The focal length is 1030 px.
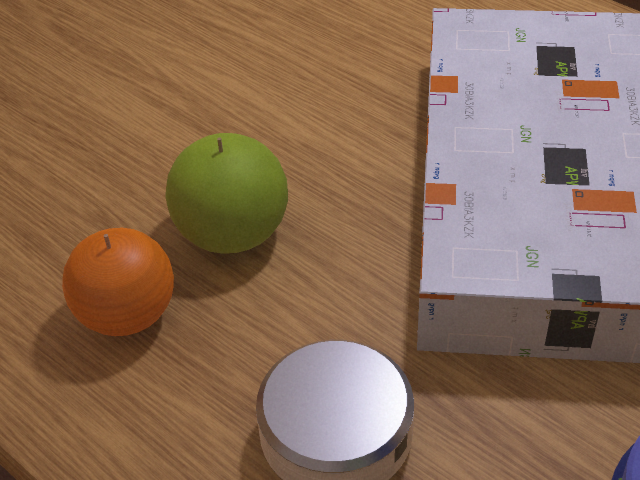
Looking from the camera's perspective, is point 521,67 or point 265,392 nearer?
point 265,392

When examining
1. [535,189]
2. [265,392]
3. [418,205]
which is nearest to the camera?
[265,392]

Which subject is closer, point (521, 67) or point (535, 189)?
point (535, 189)

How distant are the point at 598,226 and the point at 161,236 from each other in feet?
0.923

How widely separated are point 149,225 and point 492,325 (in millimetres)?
245

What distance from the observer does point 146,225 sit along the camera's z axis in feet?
2.280

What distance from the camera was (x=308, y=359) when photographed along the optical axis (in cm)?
57.0

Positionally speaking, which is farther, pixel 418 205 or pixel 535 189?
pixel 418 205

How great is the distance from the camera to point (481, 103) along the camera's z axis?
684 millimetres

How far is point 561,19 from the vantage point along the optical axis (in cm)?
74.5

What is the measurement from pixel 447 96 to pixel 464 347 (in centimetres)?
18.0

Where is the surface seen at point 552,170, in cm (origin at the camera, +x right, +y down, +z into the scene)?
(14.4, -4.3, 63.8)

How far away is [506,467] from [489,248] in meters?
0.124

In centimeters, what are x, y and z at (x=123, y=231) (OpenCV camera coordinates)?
(-11.7, -0.5, 61.2)

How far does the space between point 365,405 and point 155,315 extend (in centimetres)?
14.3

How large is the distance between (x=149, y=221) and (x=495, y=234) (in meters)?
0.238

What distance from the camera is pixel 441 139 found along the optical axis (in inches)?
26.03

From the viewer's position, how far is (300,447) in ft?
1.746

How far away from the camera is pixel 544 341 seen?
59.6 cm

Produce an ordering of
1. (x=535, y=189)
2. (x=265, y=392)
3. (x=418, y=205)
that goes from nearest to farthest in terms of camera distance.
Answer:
(x=265, y=392) < (x=535, y=189) < (x=418, y=205)

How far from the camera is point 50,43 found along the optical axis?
84.1 cm

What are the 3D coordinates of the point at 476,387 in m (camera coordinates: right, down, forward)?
(0.090, 0.085, 0.595)

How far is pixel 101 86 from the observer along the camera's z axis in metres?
0.800
